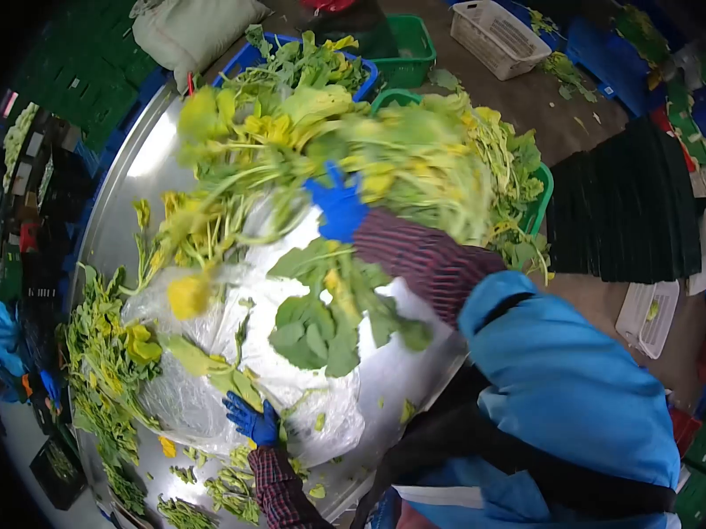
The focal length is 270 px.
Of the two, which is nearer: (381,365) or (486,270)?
(486,270)

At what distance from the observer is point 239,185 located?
1.579 feet

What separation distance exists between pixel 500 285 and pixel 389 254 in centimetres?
16.6

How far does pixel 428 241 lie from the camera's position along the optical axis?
1.179 feet

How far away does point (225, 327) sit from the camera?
0.530 meters

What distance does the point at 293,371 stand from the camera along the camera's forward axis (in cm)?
51.1

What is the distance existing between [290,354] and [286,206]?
11.23 inches

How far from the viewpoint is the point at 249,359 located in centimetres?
52.0

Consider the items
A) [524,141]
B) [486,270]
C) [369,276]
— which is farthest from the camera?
[524,141]

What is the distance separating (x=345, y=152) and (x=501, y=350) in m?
0.398

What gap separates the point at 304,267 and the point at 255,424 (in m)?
0.353

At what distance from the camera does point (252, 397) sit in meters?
0.517

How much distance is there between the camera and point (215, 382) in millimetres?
516

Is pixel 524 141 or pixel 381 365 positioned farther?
pixel 524 141

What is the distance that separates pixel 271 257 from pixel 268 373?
9.51 inches

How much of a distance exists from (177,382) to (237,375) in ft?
0.660

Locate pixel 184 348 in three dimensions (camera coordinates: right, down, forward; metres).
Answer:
(-0.383, 0.181, 0.505)

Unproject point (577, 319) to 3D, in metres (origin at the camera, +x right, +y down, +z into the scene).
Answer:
(0.189, 0.046, 0.169)

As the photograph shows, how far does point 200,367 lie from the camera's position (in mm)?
508

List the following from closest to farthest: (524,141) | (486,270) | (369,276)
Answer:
(486,270)
(369,276)
(524,141)

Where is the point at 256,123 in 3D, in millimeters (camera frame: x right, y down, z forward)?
(-191, -269, 450)

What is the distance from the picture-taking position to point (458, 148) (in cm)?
45.6
